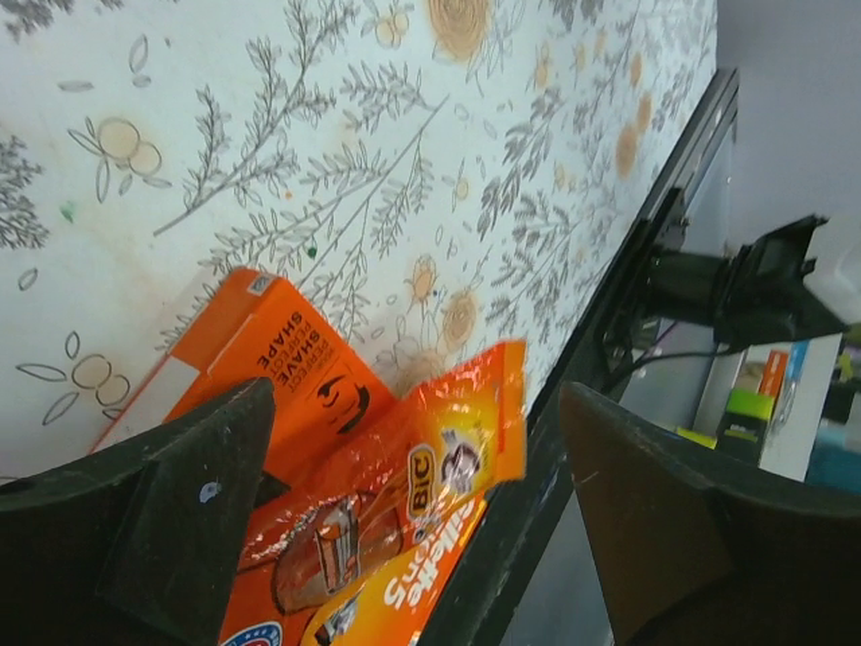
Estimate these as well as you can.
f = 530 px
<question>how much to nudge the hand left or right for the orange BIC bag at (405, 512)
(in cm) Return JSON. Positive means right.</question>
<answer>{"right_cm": -0.4}</answer>
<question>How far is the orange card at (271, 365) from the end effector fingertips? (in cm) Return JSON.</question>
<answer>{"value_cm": 4.3}</answer>
